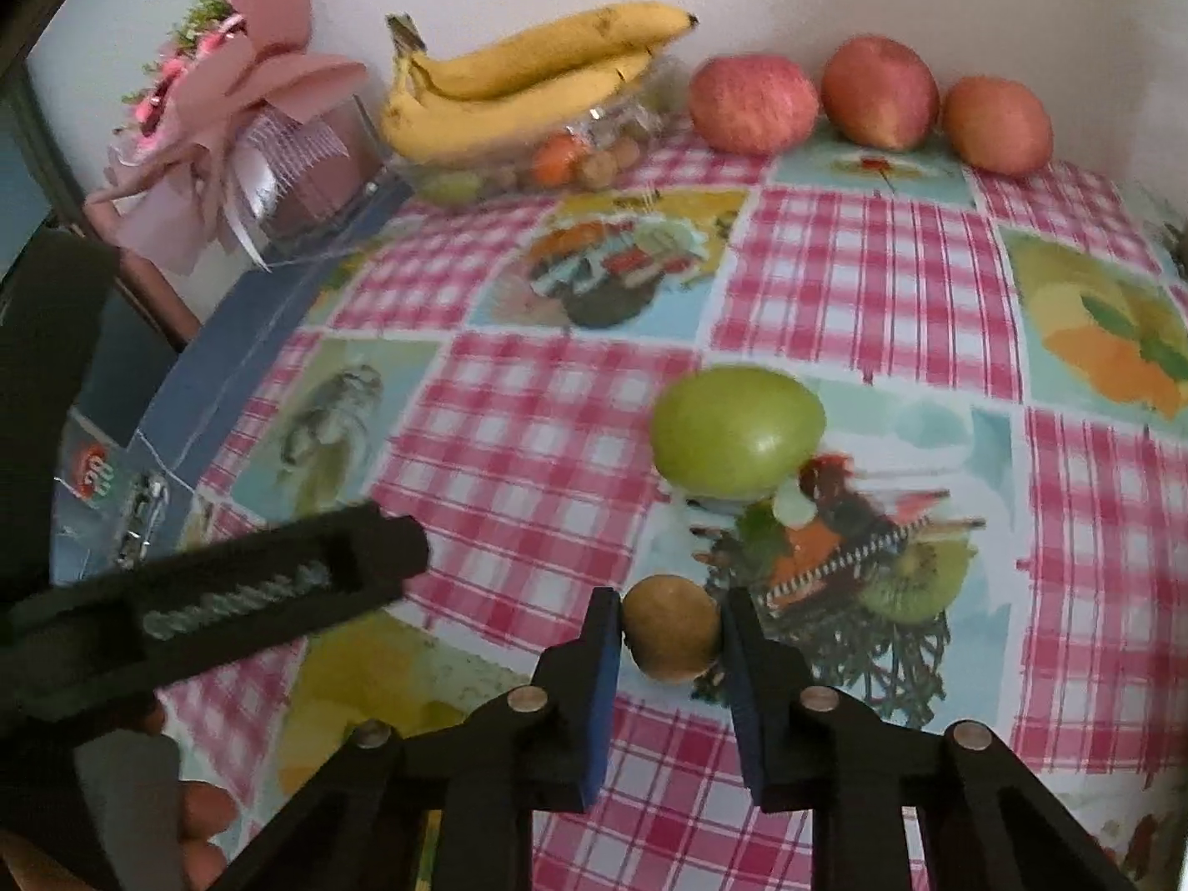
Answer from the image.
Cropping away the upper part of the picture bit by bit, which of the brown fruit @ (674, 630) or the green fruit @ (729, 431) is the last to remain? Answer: the brown fruit
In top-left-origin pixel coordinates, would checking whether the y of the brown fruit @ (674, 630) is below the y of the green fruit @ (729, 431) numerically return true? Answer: no
